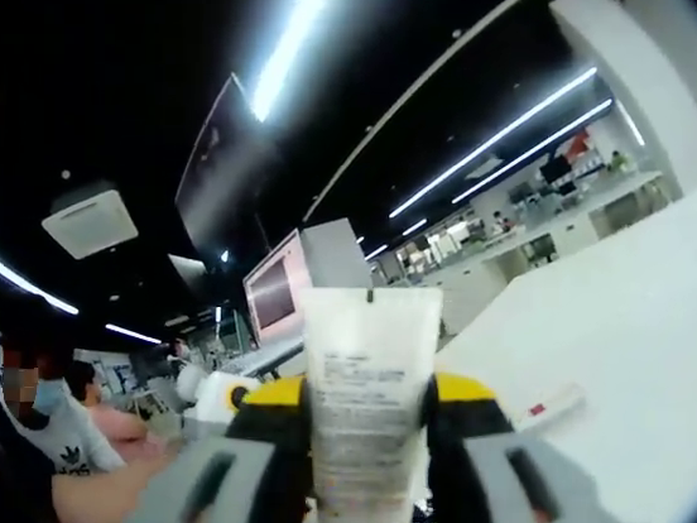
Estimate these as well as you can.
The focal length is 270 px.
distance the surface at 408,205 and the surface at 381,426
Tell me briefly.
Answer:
From the surface at 408,205 to the surface at 381,426 it is 202 inches.
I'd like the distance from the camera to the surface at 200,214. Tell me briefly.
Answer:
The camera is separated from the surface at 200,214 by 32 inches.
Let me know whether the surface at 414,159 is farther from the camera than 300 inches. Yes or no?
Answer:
no
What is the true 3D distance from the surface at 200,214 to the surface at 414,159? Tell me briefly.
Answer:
distance from the surface at 200,214 to the surface at 414,159 is roughly 147 inches
